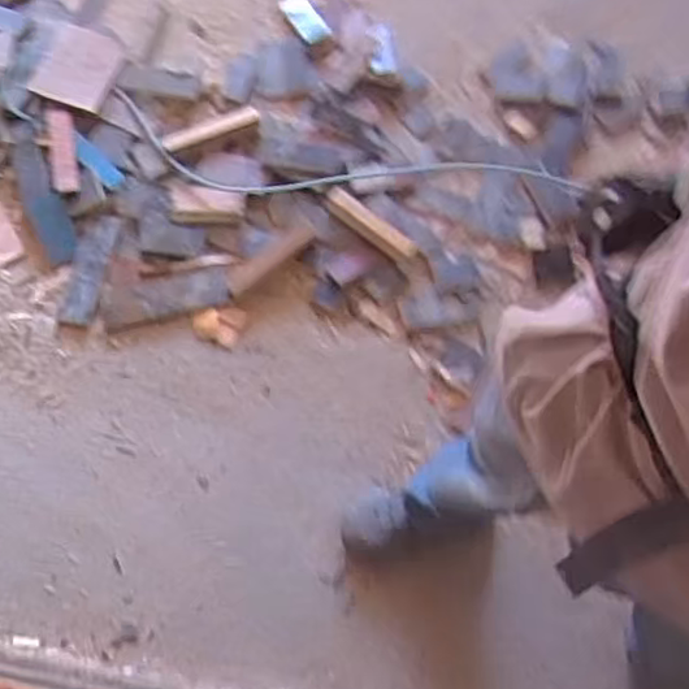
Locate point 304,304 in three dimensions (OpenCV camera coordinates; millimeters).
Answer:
(-84, -82, 1695)

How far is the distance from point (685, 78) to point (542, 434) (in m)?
1.56

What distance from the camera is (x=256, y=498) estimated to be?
1.54 metres

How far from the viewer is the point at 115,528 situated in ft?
4.90

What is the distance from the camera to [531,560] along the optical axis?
1.48 meters

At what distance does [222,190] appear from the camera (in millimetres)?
1736

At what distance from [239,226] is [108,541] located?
0.70 meters

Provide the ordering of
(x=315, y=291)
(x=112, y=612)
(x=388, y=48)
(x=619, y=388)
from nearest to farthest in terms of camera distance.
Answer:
(x=619, y=388), (x=112, y=612), (x=315, y=291), (x=388, y=48)

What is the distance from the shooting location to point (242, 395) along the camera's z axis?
161.5 centimetres

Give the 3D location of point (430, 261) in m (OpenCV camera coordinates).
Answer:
(0.179, -0.173, 1.746)

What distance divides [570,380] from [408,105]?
145.0 cm

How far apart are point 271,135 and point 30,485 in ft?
3.02

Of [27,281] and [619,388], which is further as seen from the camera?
[27,281]

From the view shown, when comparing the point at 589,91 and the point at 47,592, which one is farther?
the point at 589,91

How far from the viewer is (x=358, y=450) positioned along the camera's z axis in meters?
1.57

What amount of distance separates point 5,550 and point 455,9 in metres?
1.69

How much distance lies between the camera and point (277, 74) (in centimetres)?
193.9

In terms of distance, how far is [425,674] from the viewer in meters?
1.41

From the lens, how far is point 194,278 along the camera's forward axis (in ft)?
5.54

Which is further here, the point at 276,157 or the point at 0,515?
the point at 276,157

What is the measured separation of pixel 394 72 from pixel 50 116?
0.79 meters

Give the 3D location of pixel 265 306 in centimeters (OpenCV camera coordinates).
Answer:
(-16.4, -7.9, 168.6)

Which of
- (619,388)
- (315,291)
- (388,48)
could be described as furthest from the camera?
(388,48)
